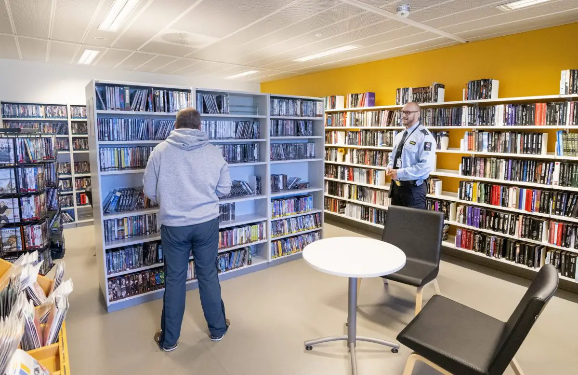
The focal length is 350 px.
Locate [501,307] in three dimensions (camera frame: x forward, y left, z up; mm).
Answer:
(3270, -1965, -1111)

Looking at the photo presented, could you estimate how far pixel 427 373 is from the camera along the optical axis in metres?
2.34

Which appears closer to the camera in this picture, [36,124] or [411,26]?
[411,26]

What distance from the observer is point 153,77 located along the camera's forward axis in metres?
7.54

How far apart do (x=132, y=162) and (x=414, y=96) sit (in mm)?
3766

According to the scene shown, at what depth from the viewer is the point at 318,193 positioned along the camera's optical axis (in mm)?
4727

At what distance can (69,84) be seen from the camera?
665 centimetres

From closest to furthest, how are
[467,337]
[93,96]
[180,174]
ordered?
[467,337], [180,174], [93,96]

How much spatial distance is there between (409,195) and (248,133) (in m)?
1.88

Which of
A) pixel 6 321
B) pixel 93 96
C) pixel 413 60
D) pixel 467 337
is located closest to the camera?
pixel 6 321

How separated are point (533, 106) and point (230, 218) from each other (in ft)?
11.6

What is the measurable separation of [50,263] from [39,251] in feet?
1.54

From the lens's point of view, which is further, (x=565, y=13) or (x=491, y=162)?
(x=491, y=162)

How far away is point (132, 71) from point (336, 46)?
14.8 ft

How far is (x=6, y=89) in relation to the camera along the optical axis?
242 inches

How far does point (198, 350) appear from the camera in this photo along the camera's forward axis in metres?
2.62

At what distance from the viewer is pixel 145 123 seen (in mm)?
3303

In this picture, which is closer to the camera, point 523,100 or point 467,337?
point 467,337

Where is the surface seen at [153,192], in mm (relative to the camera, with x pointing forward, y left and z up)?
(2547, 978, -35)

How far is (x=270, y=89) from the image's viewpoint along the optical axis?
29.1 feet

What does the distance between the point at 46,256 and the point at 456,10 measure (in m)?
5.05

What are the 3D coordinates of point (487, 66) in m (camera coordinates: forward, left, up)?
(4.46, -2.51, 1.52)

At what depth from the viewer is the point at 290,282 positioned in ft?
12.6
